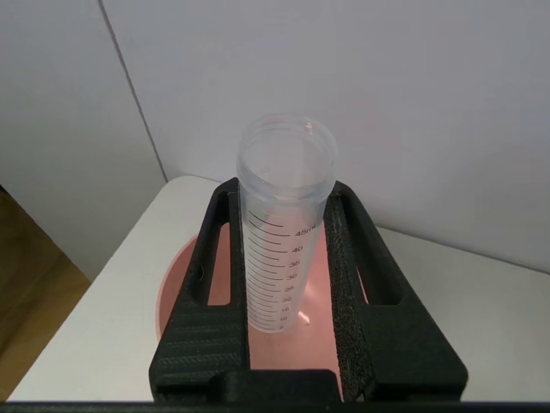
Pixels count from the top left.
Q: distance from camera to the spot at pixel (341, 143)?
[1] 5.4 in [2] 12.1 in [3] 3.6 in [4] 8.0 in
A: 2
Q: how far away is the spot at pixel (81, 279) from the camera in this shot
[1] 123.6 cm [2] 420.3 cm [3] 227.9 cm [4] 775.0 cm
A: 1
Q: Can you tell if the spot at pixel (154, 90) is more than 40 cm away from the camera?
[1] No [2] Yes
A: 1
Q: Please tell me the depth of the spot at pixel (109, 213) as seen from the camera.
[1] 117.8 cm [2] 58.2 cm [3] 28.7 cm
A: 2
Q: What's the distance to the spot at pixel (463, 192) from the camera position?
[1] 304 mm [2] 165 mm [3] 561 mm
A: 1
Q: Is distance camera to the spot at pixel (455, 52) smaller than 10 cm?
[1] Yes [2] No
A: 2
